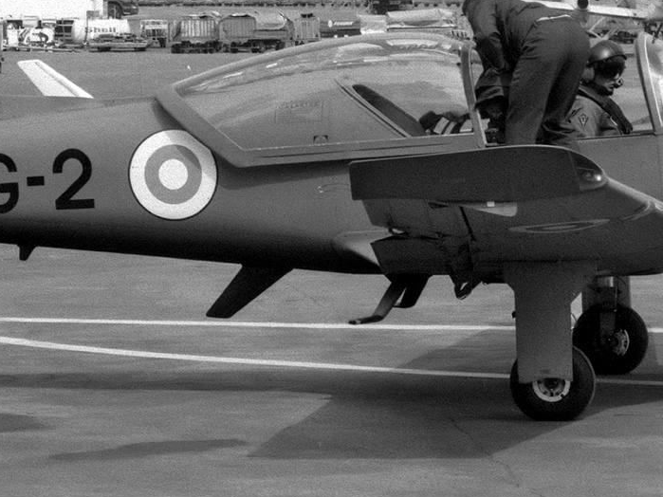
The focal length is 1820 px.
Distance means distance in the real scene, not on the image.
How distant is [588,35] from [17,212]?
381 centimetres

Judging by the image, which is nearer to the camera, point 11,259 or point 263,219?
point 263,219

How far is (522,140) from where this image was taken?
10.3 meters

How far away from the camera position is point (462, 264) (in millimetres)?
10604

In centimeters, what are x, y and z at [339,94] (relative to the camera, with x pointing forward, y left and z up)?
(1114, -5, 95)

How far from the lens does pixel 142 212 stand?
11.4m

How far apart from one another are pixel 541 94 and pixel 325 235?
1742 mm

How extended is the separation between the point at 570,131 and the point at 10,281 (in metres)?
7.69

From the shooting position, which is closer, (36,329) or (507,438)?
(507,438)

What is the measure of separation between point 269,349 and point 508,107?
3.53m

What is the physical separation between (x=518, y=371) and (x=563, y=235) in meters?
0.83

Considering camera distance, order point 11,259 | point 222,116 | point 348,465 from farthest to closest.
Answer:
point 11,259
point 222,116
point 348,465

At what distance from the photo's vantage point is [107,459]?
9.84m

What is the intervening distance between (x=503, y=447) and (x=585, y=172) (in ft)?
5.21

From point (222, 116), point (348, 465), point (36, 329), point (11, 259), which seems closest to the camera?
point (348, 465)

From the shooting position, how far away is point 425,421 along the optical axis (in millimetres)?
10691

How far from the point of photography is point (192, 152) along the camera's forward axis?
11.3m

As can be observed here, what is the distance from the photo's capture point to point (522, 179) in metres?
9.55

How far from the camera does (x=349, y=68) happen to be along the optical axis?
11.2 meters

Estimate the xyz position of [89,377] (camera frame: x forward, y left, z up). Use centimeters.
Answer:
(1226, 162, -87)

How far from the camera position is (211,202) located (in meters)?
11.3

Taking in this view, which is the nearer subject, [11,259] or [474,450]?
[474,450]

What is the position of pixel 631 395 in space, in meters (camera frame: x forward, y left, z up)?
(11.35, -1.87, -0.92)
